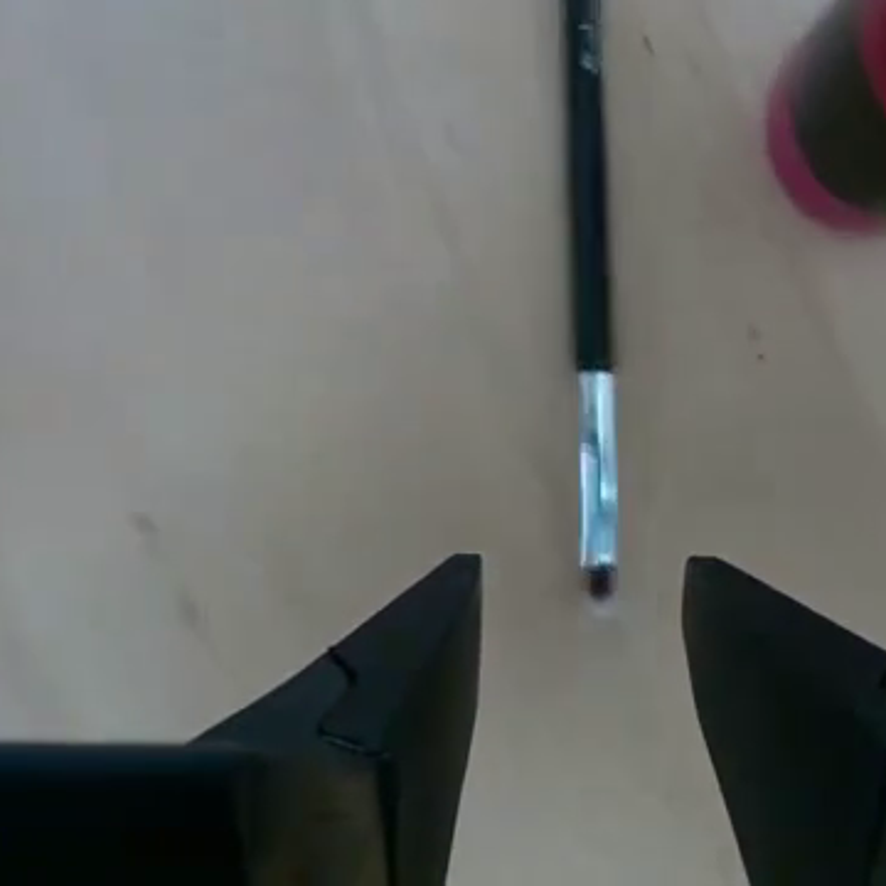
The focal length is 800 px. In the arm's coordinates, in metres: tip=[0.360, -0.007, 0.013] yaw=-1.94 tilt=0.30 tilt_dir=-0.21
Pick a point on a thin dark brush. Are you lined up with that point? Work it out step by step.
Thin dark brush: at (584, 271)
Spot straight below the gripper: (576, 562)
Gap right in the image ~ 0.001 m
Gap up in the image ~ 0.047 m
Image right, in the arm's axes = (cos(yaw), sin(yaw)) = (cos(-1.94), sin(-1.94)) = (-0.361, -0.933)
Image up, in the arm's axes = (-sin(yaw), cos(yaw)) = (0.933, -0.361)
Move = gap right * image right + gap up * image up = 0.001 * (-0.361, -0.933) + 0.047 * (0.933, -0.361) = (0.043, -0.018) m
New position = tip + move = (0.360, -0.007) + (0.043, -0.018) = (0.403, -0.025) m
Distance to move = sqrt(0.043**2 + (-0.018)**2) = 0.047 m
Lined up (within 0.02 m)? 0.047 >= 0.02, so no
